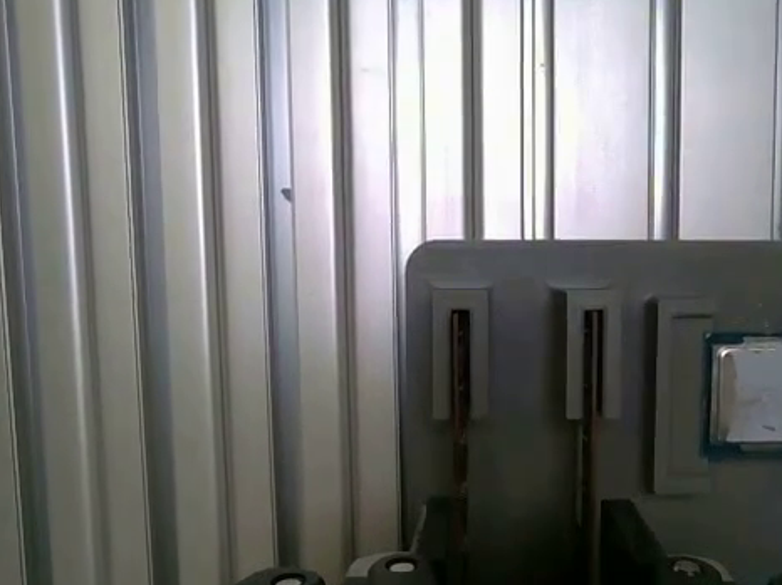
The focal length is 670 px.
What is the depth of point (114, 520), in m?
0.21
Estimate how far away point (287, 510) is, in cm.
21.1
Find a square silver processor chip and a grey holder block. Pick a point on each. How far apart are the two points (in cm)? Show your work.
Square silver processor chip: at (766, 376), depth ~ 19.0 cm
Grey holder block: at (678, 471), depth ~ 19.6 cm
Difference in the image plane ~ 3.7 cm
Depth difference = 19.6 - 19.0 = 0.6 cm
Distance = sqrt(difference in the image plane**2 + depth difference**2) = sqrt(3.7**2 + 0.6**2) = 3.7 cm
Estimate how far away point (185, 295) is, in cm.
20.3
